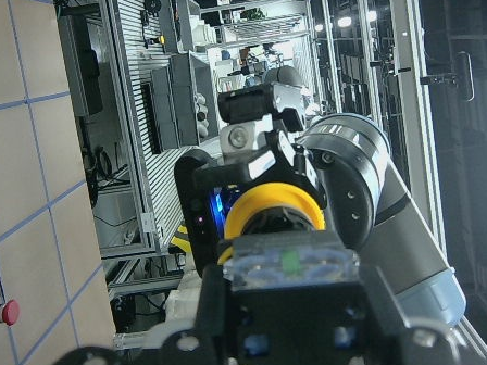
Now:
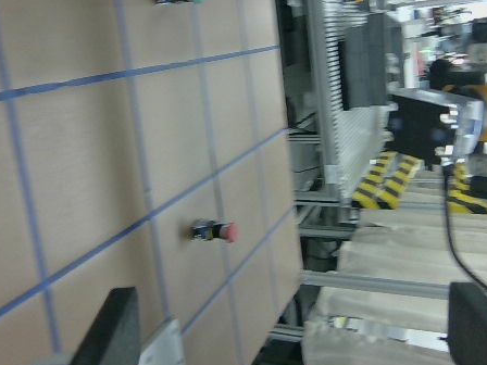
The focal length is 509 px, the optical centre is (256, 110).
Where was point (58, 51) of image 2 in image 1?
out of view
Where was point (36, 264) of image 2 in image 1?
out of view
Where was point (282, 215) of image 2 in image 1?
[87, 278]
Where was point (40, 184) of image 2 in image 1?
out of view
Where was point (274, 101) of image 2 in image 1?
[70, 153]
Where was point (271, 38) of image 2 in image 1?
[60, 84]
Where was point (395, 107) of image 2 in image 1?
moved
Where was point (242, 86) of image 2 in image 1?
[27, 139]
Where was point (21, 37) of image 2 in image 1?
out of view
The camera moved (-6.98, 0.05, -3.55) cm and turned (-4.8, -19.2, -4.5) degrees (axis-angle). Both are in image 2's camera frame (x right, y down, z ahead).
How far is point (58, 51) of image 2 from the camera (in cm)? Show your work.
In image 1: out of view, so can't triangulate
Depth ≈ 66.4 cm
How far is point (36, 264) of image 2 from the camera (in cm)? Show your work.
In image 1: out of view, so can't triangulate
Depth ≈ 61.1 cm
